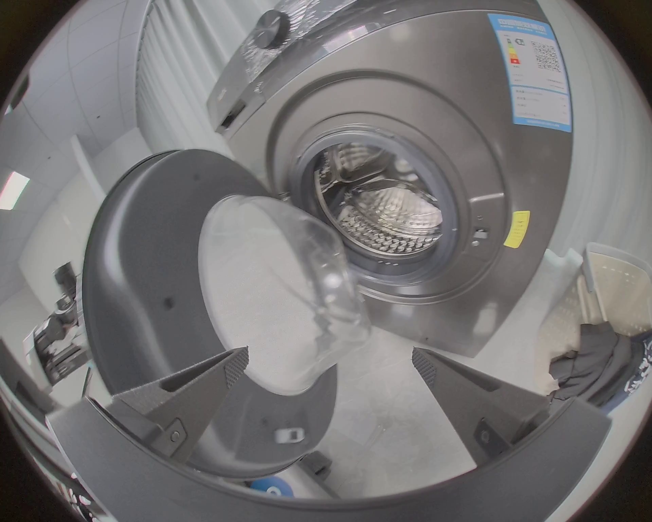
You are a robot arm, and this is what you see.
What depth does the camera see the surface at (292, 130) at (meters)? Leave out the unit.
0.241
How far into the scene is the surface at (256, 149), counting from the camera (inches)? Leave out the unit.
12.2
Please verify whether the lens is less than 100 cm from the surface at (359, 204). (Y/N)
Y.
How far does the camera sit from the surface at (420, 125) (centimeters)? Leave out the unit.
14.7
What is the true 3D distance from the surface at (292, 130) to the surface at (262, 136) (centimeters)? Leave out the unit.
7.4
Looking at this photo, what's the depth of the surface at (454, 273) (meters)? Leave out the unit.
0.244
